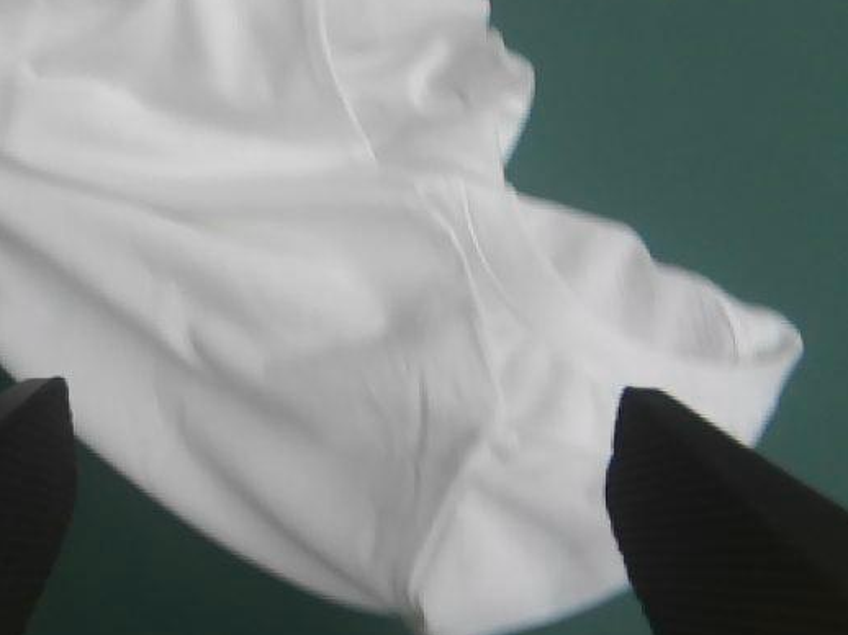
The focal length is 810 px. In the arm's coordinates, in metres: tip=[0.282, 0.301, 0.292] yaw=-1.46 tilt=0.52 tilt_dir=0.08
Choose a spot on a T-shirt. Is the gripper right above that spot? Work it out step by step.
T-shirt: at (221, 167)
Spot straight below the gripper: (322, 388)
Gap right in the picture ≈ -0.041 m
Gap up in the picture ≈ 0.083 m
Picture right, in the arm's axes = (cos(yaw), sin(yaw)) = (cos(-1.46), sin(-1.46)) = (0.111, -0.994)
Picture up, in the arm's axes = (-sin(yaw), cos(yaw)) = (0.994, 0.111)
Move = gap right * picture right + gap up * picture up = -0.041 * (0.111, -0.994) + 0.083 * (0.994, 0.111) = (0.078, 0.050) m
New position = tip + move = (0.282, 0.301) + (0.078, 0.050) = (0.360, 0.351) m
Length of the move = sqrt(0.078^2 + 0.050^2) = 0.093 m
Lined up (within 0.02 m)? 0.093 >= 0.02, so no
